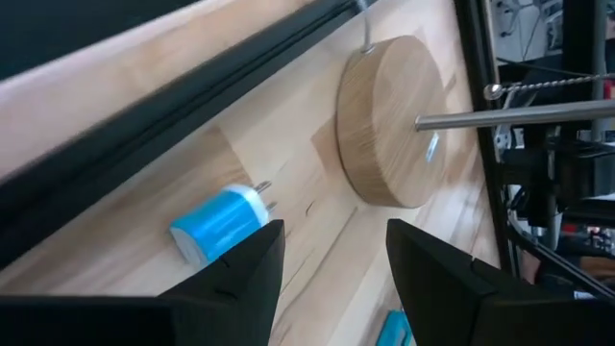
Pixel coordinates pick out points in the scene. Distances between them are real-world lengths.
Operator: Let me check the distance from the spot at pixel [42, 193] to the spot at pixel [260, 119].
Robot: Roughly 10.6 cm in a straight line.
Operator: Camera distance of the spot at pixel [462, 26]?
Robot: Maybe 41.6 cm.
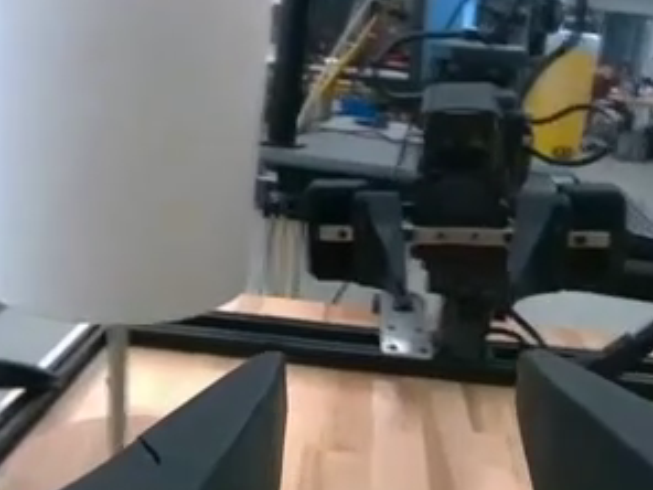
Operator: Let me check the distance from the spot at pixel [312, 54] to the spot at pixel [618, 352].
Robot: Roughly 63.1 cm in a straight line.
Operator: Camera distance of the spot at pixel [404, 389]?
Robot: Maybe 68.4 cm.
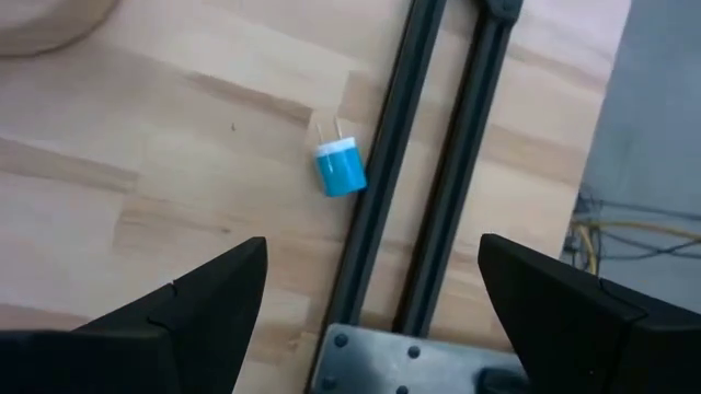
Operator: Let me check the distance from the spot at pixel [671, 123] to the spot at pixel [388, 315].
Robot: Roughly 154.5 cm in a straight line.
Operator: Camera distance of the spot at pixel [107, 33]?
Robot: Maybe 22.3 cm.
